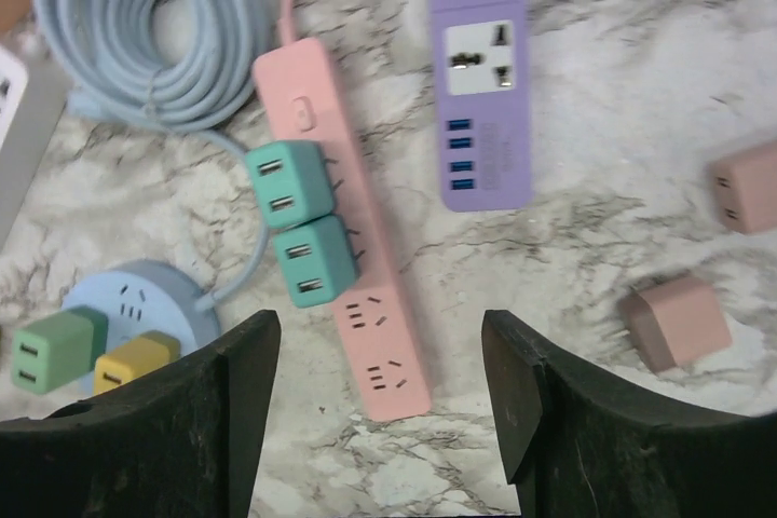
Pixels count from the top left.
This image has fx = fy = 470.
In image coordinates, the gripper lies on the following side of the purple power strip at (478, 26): left.
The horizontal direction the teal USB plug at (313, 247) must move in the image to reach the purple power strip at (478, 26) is right.
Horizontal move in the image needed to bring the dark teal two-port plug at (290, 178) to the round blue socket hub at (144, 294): left.
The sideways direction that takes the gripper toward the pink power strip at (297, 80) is left.
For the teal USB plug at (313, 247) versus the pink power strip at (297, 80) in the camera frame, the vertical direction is down.
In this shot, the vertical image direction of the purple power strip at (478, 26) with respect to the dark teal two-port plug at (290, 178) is up.
